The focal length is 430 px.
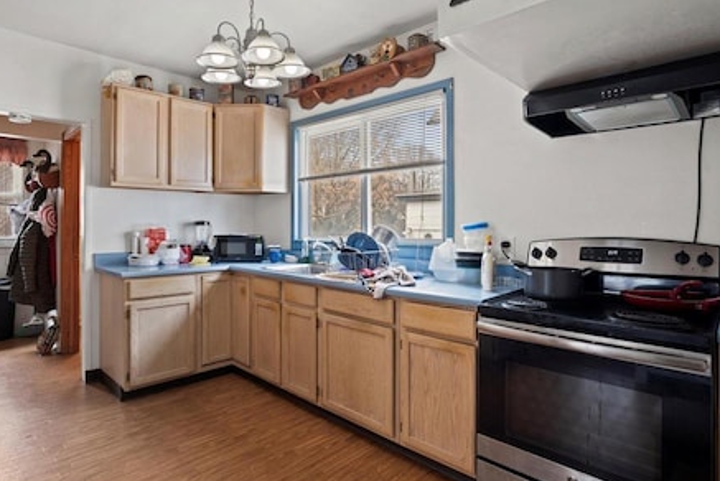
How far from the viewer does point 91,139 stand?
3087 mm

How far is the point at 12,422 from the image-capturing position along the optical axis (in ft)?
8.01

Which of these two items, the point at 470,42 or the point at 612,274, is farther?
the point at 612,274

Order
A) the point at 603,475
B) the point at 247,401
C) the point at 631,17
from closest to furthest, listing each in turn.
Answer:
the point at 631,17 → the point at 603,475 → the point at 247,401

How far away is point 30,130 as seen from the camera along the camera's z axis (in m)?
4.05

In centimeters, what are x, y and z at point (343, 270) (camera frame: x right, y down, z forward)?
(-13, 20, 297)

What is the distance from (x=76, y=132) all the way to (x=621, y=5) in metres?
4.03

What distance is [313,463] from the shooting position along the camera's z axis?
221 centimetres

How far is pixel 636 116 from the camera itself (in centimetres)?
188

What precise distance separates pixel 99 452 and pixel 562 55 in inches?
112

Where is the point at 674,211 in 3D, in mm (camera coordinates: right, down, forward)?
(1348, -134, 1980)

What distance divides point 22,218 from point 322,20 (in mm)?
4088

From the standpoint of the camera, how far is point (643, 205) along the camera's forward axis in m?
2.05

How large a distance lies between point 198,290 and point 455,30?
254cm

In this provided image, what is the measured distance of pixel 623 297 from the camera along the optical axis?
1917 mm

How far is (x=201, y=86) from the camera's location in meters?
3.71

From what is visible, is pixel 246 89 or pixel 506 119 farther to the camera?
pixel 246 89

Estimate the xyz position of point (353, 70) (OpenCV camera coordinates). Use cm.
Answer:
(-6, -126, 308)

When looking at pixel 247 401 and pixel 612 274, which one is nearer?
pixel 612 274

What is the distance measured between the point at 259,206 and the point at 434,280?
2126 millimetres

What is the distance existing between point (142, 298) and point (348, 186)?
1.72 m

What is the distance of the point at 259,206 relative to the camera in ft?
13.3

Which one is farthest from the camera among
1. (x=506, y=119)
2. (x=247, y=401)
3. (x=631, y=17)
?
(x=247, y=401)
